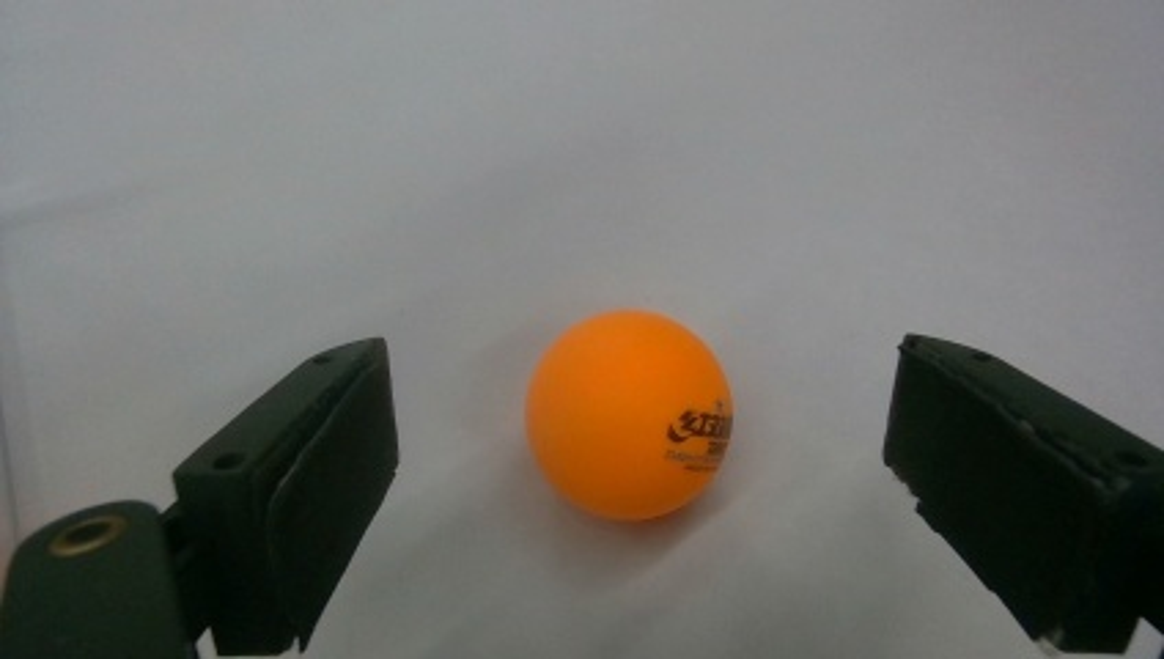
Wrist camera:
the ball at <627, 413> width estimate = 3.7cm
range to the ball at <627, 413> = 10.1cm
